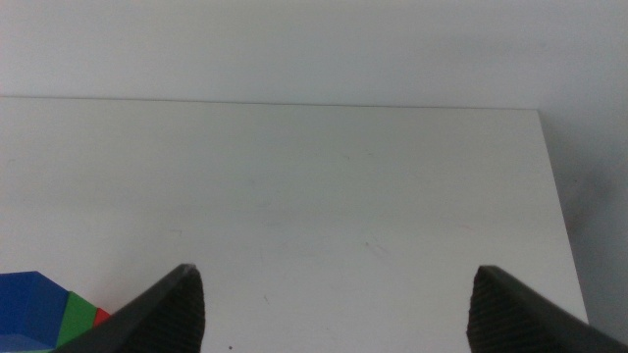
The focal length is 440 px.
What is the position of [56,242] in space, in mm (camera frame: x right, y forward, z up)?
(-307, 545, -78)

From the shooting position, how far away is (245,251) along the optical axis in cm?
52.4

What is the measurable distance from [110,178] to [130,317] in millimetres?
557

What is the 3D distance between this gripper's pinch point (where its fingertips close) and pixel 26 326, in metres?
0.352

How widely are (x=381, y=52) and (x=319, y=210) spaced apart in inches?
8.45

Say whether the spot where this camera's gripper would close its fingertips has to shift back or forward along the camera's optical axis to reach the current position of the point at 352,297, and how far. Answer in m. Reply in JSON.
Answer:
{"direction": "forward", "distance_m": 0.366}

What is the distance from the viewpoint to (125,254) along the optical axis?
53.0 cm

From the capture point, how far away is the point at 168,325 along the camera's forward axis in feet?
0.309

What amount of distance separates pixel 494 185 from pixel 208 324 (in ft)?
1.238

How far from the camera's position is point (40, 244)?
1.785 feet

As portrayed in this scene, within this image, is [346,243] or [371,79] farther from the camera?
[371,79]

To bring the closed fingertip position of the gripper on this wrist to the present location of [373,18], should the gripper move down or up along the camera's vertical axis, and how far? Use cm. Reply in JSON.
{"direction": "up", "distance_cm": 22.1}

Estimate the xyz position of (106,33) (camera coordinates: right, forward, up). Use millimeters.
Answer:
(-259, 574, 187)

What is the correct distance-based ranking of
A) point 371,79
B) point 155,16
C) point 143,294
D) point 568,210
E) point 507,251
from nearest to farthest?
point 143,294
point 507,251
point 155,16
point 371,79
point 568,210

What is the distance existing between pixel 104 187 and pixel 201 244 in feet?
0.543

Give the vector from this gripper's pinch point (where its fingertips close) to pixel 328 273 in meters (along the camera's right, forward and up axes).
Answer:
(0.016, 0.384, -0.075)

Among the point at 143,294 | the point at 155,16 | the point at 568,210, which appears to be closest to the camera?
the point at 143,294

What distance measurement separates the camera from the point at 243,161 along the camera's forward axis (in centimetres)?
59.9

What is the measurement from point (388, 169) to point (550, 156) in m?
0.307

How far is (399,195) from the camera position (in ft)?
1.821

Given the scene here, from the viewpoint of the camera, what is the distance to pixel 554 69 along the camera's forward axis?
0.562m

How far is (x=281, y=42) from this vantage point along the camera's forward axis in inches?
22.14

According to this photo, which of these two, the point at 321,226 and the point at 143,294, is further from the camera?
the point at 321,226

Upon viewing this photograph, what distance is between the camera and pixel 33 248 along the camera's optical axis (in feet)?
1.778

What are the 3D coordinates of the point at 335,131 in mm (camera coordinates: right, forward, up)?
(39, 619, 66)

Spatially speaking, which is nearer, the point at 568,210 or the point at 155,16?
the point at 155,16

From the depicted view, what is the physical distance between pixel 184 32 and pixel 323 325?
0.392 m
